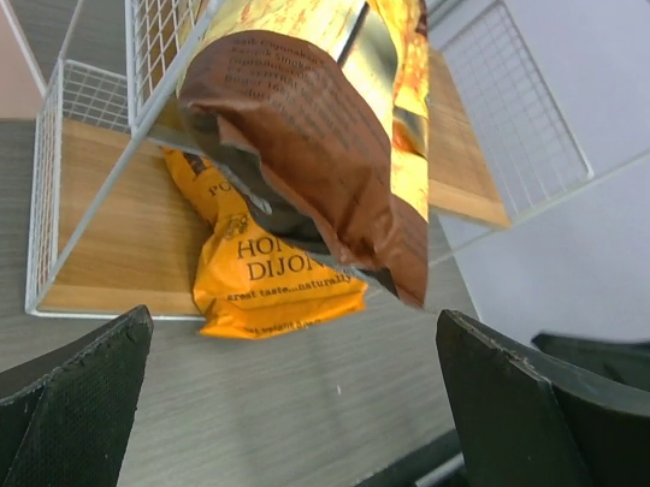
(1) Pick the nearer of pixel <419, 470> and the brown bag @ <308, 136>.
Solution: The brown bag @ <308, 136>.
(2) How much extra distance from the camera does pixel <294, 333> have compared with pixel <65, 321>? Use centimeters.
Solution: Around 15.0 cm.
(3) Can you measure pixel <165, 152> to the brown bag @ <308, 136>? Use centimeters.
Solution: Around 39.3 cm.
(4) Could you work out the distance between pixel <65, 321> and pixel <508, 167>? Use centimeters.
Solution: Around 72.6 cm.
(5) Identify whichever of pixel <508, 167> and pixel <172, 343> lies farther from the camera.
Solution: Pixel <508, 167>.
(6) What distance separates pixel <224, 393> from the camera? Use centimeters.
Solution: Around 43.7 cm.
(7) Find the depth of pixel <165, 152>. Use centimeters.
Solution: Around 48.6 cm.
